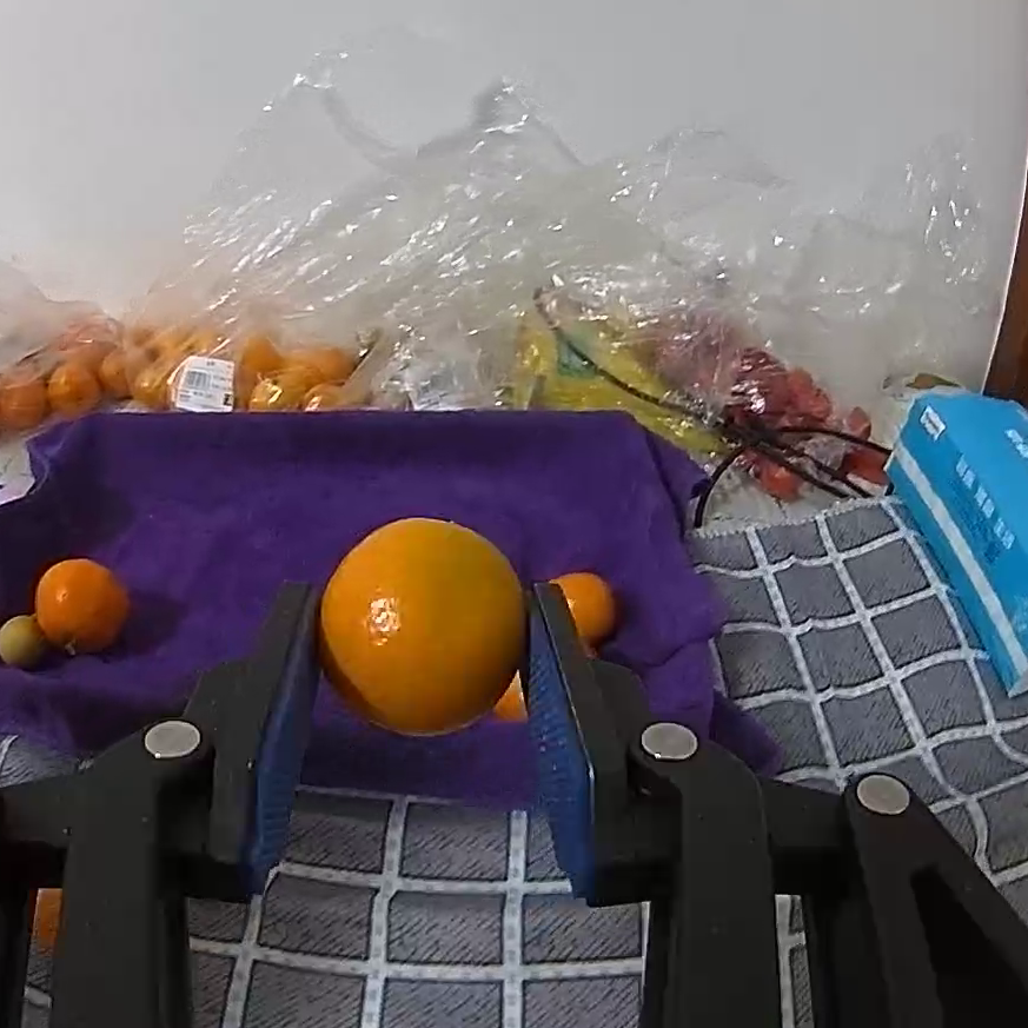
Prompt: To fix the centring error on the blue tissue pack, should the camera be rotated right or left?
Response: Right

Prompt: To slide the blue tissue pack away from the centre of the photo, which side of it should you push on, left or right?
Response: Left

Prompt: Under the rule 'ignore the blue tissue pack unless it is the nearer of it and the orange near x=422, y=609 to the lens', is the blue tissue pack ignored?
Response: Yes

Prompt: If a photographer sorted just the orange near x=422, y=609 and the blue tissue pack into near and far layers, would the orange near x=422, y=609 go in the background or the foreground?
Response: The foreground

